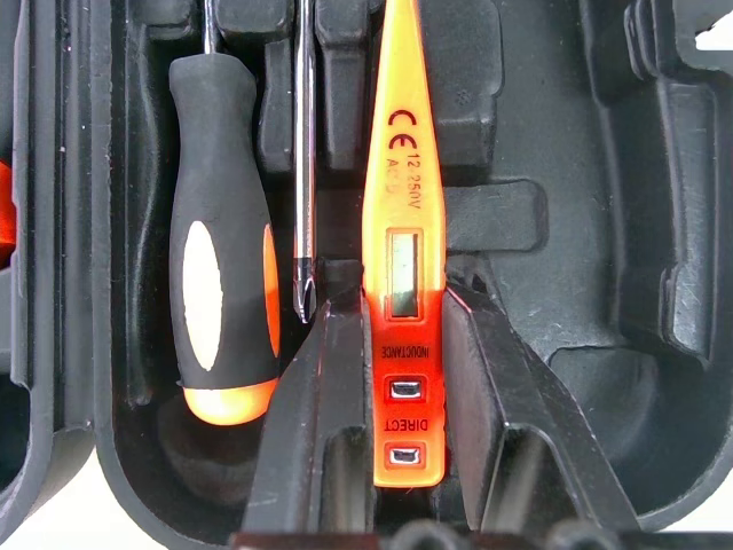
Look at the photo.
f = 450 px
The 3D distance between pixel [308, 285] and the slim orange screwdriver at [401, 288] comes to 2.2 cm.
From the look of it, the slim orange screwdriver at [401, 288] is 9.3 cm from the camera.
Seen from the camera, pixel [541, 140] lies at a depth of 11.9 cm.
Compared with pixel [310, 390], pixel [668, 397] is farther from the lens by 4.0 cm.
The segment joining pixel [235, 260] and pixel [541, 140] has a length of 8.4 cm.
